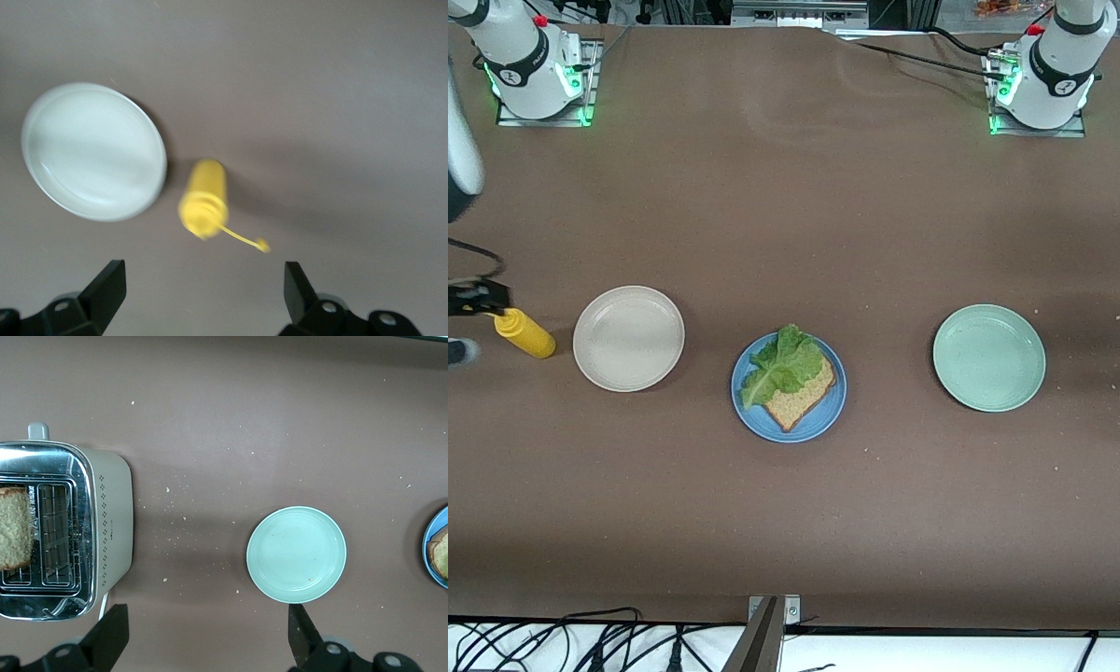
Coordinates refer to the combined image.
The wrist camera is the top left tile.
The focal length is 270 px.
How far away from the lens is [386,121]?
0.400 meters

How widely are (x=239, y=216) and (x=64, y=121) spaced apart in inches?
11.64

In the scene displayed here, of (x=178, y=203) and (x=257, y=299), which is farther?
(x=257, y=299)

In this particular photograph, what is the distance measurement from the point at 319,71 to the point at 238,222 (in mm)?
260

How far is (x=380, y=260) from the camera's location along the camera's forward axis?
474 mm

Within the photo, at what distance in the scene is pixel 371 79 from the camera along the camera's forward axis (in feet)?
1.252

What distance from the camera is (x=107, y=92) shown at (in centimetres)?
37.4

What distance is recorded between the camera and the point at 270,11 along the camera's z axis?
352 millimetres

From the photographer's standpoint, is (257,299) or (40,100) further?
(257,299)

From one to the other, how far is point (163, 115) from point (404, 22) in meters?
0.352

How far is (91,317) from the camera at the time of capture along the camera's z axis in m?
0.112

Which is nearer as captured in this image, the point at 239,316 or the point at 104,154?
the point at 104,154

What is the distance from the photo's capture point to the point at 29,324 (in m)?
0.103

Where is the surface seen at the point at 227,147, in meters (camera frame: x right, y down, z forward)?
(0.002, -0.033, 0.406)

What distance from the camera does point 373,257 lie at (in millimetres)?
472

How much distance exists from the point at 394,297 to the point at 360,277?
0.088 meters

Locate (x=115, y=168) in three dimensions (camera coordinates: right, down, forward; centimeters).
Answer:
(-16.5, 0.0, 40.5)
